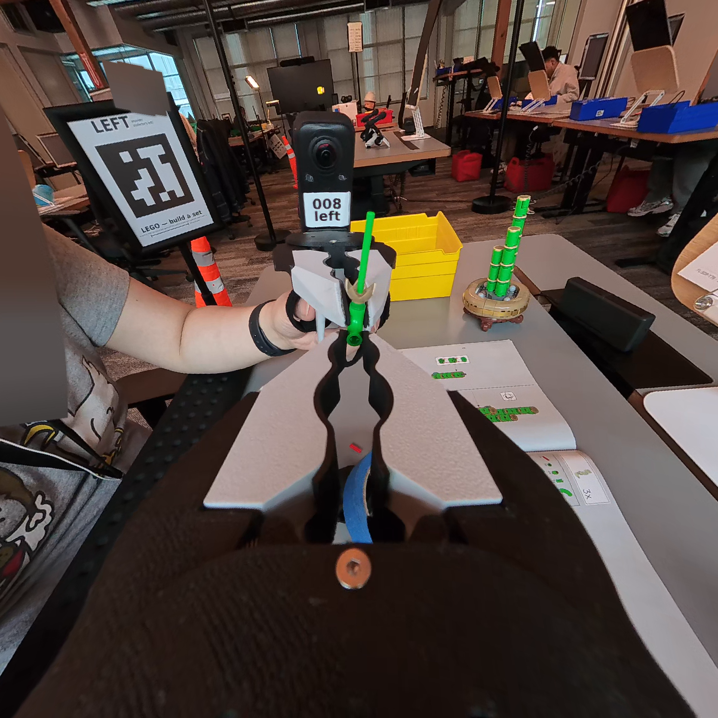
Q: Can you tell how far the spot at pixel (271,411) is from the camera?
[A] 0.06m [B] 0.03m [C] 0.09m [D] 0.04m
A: C
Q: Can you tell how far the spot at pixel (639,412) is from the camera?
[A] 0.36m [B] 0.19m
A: A
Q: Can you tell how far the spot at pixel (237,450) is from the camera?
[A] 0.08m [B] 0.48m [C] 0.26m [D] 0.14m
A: A
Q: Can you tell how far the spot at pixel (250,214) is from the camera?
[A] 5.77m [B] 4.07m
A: B
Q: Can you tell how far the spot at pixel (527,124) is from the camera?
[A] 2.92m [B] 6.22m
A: A
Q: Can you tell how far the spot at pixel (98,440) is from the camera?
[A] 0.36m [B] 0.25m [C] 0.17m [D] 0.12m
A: A
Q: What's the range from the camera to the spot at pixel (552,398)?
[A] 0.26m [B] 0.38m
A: B
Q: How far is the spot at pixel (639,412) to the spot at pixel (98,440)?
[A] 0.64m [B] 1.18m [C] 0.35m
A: A
